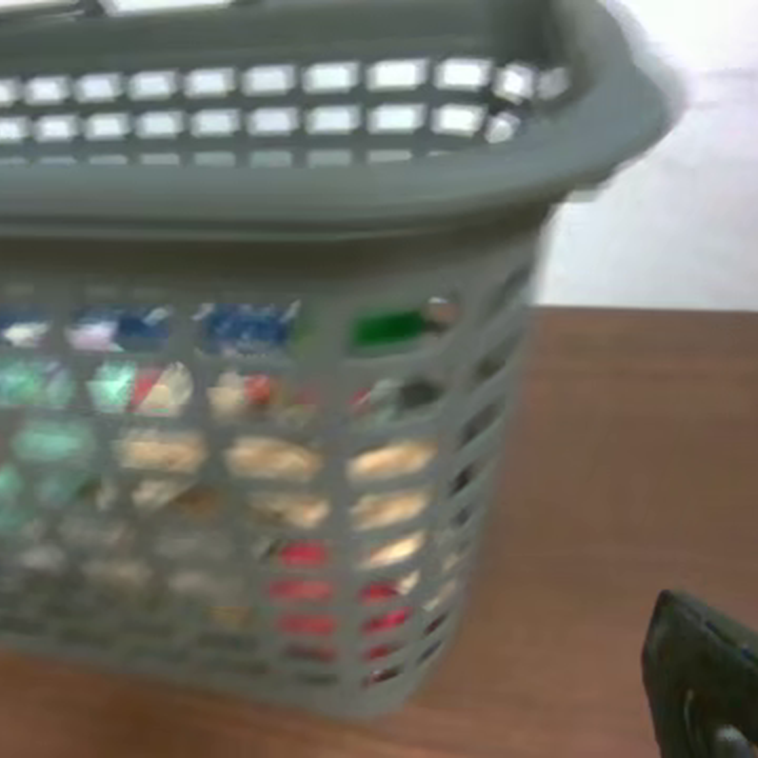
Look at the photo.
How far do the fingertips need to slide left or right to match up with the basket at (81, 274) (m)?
0.050 to the left
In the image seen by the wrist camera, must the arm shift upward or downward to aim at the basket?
up
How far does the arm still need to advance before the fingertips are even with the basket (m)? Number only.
0.080
